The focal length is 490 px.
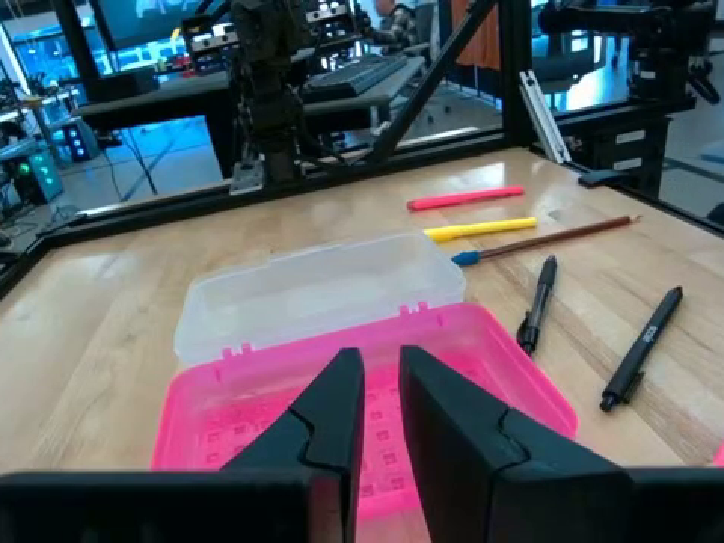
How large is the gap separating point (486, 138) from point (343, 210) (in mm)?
284

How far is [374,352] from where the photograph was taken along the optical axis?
331mm

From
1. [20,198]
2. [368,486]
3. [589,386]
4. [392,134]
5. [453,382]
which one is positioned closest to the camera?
[453,382]

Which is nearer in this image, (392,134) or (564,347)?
(564,347)

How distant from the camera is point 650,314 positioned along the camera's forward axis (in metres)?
0.36

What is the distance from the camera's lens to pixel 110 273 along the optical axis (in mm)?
581

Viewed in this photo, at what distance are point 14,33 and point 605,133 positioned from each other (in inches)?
188.06

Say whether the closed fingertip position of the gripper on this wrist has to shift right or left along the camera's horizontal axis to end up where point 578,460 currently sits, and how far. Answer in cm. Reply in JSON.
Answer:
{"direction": "right", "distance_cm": 2.3}

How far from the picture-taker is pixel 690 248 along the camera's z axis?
0.43 metres

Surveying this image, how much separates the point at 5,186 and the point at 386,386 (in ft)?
14.50

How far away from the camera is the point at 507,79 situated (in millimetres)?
725

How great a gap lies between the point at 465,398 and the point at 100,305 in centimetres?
52.5

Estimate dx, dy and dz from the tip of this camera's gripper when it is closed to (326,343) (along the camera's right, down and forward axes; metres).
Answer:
(-0.028, 0.029, 0.222)

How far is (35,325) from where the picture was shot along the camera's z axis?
19.45 inches

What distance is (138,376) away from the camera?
387 millimetres

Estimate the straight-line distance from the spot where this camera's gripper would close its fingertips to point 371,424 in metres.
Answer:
0.20

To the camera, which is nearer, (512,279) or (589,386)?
(589,386)

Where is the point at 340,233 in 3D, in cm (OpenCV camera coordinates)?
(-2.7, -4.5, 57.8)

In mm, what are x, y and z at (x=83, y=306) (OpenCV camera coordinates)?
(-304, 39, 512)

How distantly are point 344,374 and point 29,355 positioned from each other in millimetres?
473

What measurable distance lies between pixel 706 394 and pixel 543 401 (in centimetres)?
11.0

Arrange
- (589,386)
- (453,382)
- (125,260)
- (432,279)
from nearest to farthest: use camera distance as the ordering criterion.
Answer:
(453,382) < (589,386) < (432,279) < (125,260)

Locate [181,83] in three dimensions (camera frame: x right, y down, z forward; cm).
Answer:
(-44.2, -45.9, 116.8)

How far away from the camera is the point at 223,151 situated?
1138mm

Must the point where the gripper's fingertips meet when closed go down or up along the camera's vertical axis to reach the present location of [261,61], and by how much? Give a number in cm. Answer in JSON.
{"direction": "up", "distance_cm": 28.5}

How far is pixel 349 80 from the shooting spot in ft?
3.49

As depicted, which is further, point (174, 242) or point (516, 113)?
point (516, 113)
